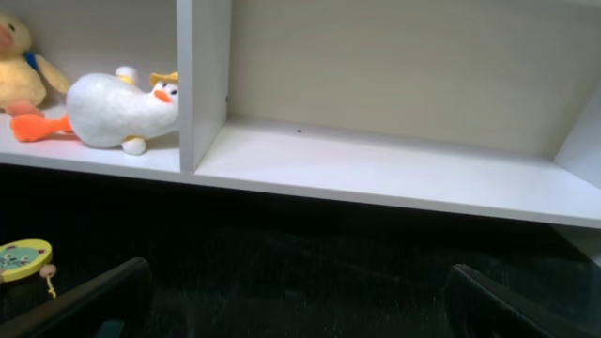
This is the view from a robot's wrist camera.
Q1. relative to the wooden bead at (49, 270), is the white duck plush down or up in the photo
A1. up

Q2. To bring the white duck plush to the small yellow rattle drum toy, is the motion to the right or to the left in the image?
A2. left

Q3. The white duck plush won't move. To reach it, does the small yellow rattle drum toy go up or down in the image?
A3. up

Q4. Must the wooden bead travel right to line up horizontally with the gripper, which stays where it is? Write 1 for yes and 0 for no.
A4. 1

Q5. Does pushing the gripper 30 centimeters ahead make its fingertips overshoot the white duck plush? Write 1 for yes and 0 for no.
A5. 1

